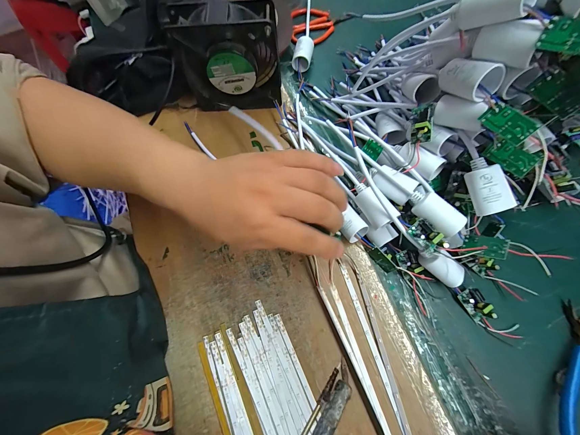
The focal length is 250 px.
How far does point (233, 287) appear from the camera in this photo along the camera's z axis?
0.29m

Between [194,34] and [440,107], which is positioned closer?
[440,107]

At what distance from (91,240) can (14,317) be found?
0.16 meters

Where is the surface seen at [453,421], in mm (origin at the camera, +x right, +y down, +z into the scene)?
(160, 200, 243)

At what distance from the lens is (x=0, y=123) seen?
0.20 metres

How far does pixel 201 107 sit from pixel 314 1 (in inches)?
11.76

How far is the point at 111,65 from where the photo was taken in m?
0.34

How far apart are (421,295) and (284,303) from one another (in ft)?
0.51

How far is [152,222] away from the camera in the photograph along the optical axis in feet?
1.02

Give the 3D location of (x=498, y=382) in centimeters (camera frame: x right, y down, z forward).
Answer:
(21.1, 16.8, 25.2)

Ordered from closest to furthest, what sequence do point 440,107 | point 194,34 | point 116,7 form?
point 440,107
point 194,34
point 116,7

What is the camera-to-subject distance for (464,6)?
0.646 ft

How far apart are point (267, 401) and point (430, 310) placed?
19.8cm

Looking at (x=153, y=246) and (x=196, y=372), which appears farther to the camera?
(x=153, y=246)

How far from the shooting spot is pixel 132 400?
19.7 cm

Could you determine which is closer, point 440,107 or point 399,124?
point 440,107

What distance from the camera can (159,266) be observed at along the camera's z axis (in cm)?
29.9

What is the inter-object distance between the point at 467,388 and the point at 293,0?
604 mm

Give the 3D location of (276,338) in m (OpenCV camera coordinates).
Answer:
(-0.014, 0.131, 0.269)

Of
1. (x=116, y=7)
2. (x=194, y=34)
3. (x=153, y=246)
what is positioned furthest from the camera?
(x=116, y=7)

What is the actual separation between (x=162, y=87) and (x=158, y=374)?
36.5 cm

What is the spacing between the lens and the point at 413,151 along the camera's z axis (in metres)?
0.26

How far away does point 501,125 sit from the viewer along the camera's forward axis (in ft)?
0.68
